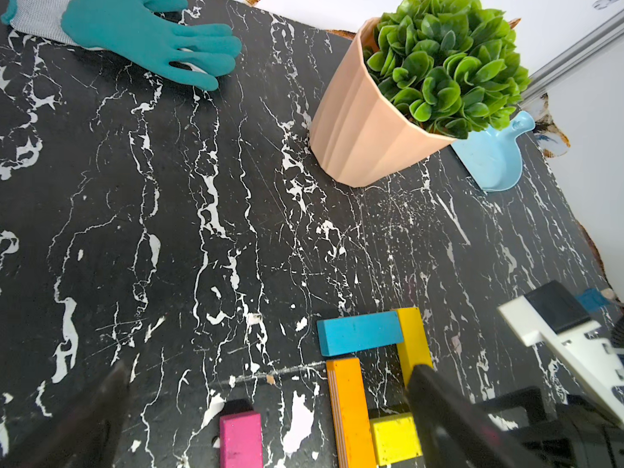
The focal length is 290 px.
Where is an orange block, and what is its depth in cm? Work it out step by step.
Pixel: (351, 421)
Opposite edges: (334, 423), (368, 418)
Apparent size = sqrt((368 - 334)^2 + (423 - 418)^2) = 34 px
True size ≈ 3.1 cm
Distance from the camera = focal length * true size / apparent size = 290 * 3.1 / 34 = 26.4 cm
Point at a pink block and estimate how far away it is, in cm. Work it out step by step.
Pixel: (240, 426)
Opposite edges: (220, 447), (262, 445)
Apparent size = sqrt((262 - 220)^2 + (447 - 445)^2) = 42 px
True size ≈ 3.1 cm
Distance from the camera = focal length * true size / apparent size = 290 * 3.1 / 42 = 21.4 cm
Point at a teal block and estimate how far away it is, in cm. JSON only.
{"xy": [354, 334], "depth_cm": 27.3}
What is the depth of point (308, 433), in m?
0.241
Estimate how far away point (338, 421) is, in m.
0.244
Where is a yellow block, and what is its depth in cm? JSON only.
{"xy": [397, 446], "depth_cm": 24.9}
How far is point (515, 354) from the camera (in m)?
0.361
